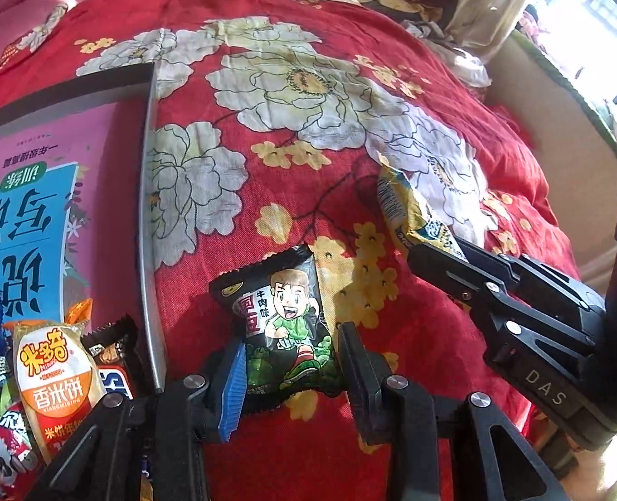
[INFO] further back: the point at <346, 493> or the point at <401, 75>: point at <401, 75>
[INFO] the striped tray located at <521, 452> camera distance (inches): No striped tray in view
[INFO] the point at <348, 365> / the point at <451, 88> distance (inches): 16.2
